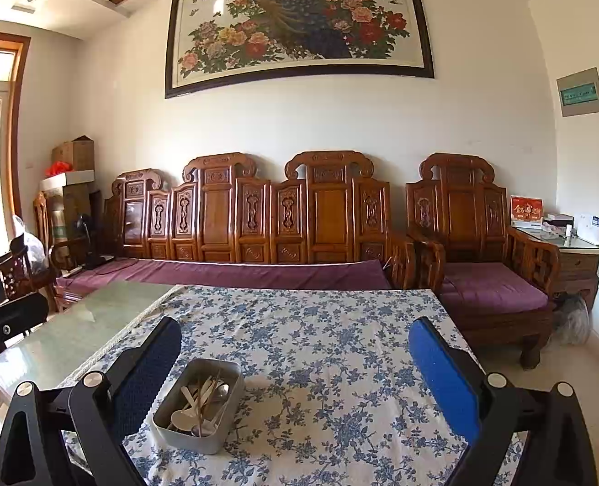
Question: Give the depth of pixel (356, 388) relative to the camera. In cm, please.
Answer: Around 52.2 centimetres

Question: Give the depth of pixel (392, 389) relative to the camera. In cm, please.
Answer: Around 50.7 centimetres

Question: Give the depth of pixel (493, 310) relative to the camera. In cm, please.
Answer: Around 95.8 centimetres

